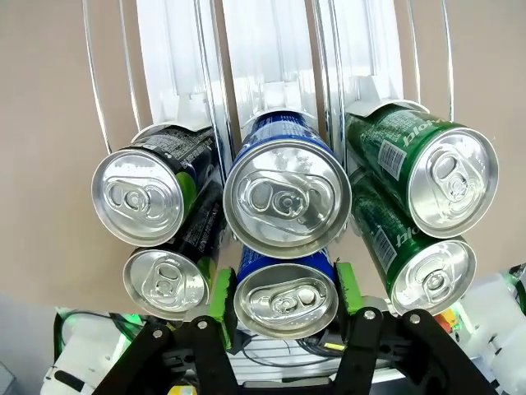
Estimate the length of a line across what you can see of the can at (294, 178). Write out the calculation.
Actual size ≈ 5.0 cm
Edges: (232, 229), (329, 151)
Apparent size = √((329 - 232)² + (229 - 151)²) = 124 px
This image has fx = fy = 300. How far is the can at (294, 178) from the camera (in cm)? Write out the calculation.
Distance from the camera = focal length · actual size / apparent size = 300 · 5.0 / 124 = 12.1 cm
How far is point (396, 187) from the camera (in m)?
0.13
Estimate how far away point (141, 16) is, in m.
0.20
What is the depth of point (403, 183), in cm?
11.8
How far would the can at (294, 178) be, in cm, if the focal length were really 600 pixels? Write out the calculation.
Distance from the camera = focal length · actual size / apparent size = 600 · 5.0 / 124 = 24.2 cm
